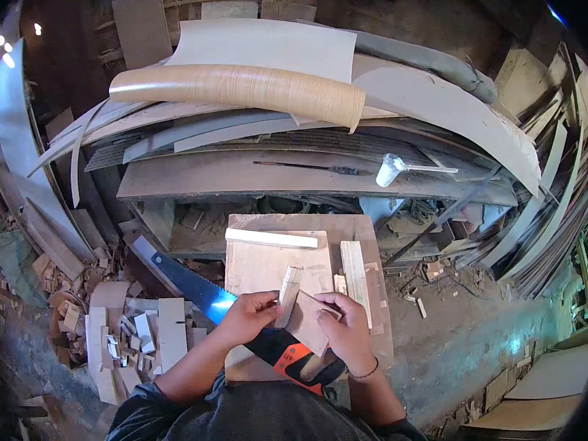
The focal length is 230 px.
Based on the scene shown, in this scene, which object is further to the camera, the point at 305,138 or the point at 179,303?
the point at 179,303

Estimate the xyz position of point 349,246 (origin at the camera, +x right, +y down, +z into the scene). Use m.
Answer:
(0.140, 0.064, 0.559)

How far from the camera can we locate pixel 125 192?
1.713ft

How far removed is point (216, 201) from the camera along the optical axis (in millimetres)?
1066

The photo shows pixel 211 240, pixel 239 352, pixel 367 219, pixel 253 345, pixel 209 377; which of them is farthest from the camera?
pixel 211 240

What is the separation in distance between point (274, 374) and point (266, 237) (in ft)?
1.024

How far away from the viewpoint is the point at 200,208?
1045 millimetres

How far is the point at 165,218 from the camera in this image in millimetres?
914

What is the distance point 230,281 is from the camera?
0.477 metres

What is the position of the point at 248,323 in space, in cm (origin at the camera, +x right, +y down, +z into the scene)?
(-7.0, 16.0, 32.2)

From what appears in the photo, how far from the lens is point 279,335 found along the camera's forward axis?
462 mm

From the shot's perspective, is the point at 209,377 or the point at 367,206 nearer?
the point at 209,377

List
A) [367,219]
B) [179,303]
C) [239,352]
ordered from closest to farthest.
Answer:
[239,352]
[367,219]
[179,303]

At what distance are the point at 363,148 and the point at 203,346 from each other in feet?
2.325

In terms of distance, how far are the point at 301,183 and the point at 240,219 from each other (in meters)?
0.202

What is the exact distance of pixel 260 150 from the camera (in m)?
0.634

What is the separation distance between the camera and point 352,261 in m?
0.539

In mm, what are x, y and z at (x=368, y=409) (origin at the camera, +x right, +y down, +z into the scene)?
(129, 308, 260)

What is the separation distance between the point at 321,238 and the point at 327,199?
487 millimetres

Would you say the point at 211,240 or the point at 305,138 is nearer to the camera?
the point at 305,138

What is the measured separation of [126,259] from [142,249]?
0.572 ft

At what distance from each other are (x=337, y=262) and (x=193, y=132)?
0.455m

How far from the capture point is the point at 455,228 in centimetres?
112.5
